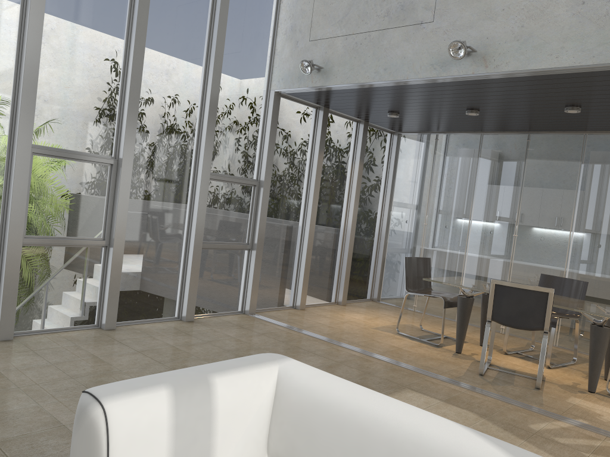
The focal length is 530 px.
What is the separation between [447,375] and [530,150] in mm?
3554

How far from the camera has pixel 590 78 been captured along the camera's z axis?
431 centimetres

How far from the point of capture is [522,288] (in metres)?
4.76

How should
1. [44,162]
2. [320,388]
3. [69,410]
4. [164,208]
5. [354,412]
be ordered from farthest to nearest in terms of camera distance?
[164,208] → [44,162] → [69,410] → [320,388] → [354,412]

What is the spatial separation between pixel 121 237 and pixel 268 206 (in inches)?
80.2

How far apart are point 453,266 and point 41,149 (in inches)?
217

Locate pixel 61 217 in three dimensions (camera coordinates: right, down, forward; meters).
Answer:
(-2.15, -0.10, 4.66)

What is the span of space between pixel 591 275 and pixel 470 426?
3669 mm

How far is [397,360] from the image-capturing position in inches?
203

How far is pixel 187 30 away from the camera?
212 inches

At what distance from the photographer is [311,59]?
5.86 m

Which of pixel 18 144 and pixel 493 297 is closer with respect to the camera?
pixel 18 144

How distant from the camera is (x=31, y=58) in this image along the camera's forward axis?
4222mm

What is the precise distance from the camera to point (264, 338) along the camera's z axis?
537cm

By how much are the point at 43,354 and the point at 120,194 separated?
1.57 m

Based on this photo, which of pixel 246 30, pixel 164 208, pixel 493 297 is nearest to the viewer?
pixel 493 297

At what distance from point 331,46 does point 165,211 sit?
8.17ft

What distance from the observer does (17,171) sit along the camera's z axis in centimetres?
425

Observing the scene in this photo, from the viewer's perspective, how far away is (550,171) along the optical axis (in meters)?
6.76

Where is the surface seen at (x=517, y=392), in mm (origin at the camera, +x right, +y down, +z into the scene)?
(1841, 1423, 4580)

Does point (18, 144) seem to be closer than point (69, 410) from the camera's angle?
No

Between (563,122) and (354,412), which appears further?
(563,122)

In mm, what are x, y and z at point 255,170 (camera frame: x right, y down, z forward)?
(-593, -692, 6297)
